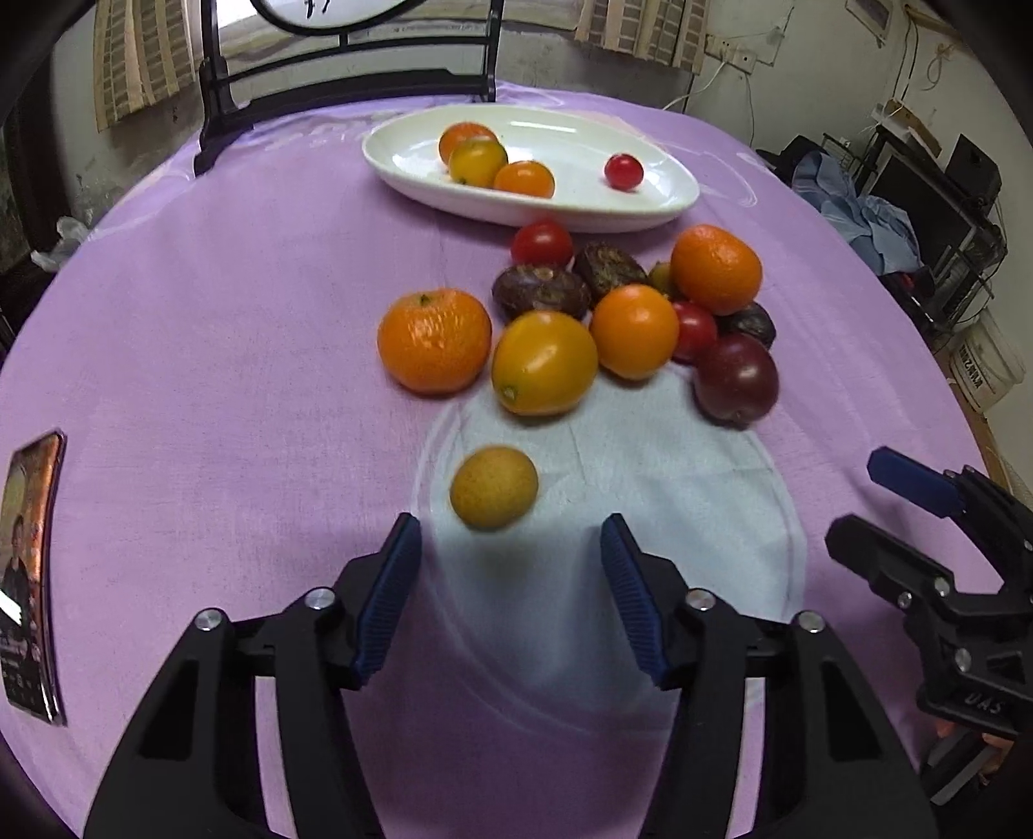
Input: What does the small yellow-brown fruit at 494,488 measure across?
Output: 2.8 centimeters
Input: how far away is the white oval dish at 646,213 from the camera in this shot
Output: 18.7 centimeters
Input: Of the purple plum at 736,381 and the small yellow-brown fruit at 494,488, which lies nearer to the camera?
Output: The small yellow-brown fruit
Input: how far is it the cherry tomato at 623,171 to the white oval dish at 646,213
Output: 9.7 centimeters
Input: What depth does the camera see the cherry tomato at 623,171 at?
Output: 24.7 centimeters
